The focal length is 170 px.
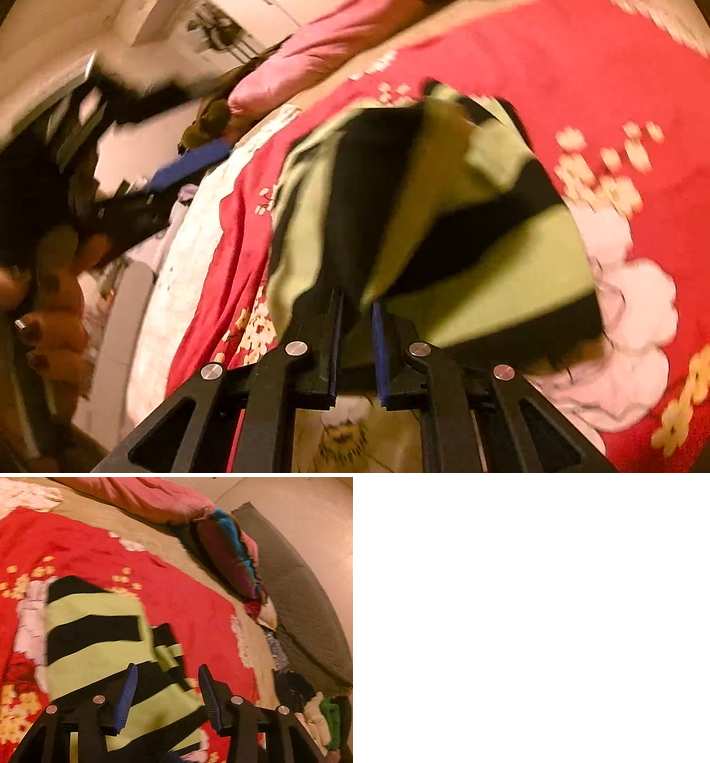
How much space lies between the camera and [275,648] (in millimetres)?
947

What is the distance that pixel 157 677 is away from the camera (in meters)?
0.196

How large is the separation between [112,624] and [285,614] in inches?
51.03

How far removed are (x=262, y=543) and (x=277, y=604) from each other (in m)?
0.671

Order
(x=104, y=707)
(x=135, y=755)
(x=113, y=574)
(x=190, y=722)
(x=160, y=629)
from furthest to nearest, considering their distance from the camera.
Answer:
(x=113, y=574), (x=160, y=629), (x=190, y=722), (x=135, y=755), (x=104, y=707)

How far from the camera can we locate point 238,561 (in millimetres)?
677

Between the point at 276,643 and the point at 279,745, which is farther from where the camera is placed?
the point at 276,643

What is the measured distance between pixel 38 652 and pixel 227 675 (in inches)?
17.47

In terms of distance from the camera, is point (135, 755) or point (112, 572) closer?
point (135, 755)

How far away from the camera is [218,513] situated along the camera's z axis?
53.5 centimetres

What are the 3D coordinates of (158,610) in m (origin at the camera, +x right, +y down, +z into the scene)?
(-0.041, -0.021, 0.368)

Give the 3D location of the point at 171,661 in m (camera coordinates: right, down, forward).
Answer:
(-0.007, 0.068, 0.259)

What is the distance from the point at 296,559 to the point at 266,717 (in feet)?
5.203

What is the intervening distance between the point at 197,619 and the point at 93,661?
1.095ft

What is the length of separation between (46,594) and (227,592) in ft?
2.484

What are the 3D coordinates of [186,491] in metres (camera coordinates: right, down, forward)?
(0.055, -0.591, 0.585)

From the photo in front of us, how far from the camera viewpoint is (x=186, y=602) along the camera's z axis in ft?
1.513

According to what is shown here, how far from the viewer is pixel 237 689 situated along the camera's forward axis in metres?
0.437

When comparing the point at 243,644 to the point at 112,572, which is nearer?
the point at 112,572

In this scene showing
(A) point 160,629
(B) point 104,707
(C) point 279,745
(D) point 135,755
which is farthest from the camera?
(A) point 160,629

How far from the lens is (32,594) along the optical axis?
0.610 feet

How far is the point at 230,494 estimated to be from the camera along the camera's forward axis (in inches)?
79.28

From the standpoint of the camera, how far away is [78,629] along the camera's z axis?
174 mm
